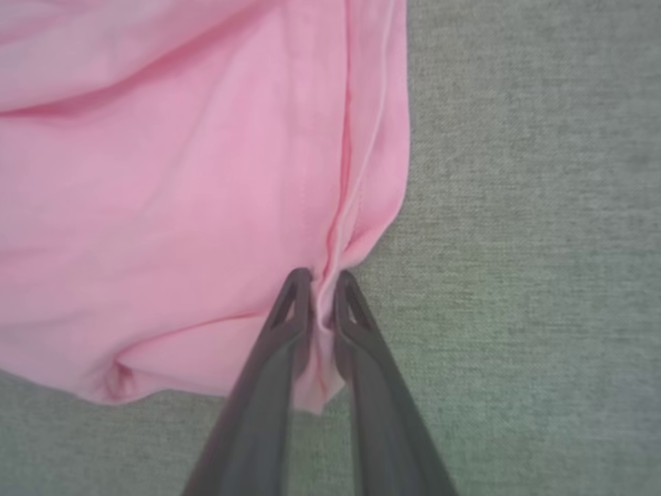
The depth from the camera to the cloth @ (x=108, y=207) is 11.0 cm.
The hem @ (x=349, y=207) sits 10.1 cm from the camera.
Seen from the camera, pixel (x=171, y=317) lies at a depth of 10.6 cm.
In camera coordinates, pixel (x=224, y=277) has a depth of 10.6 cm.
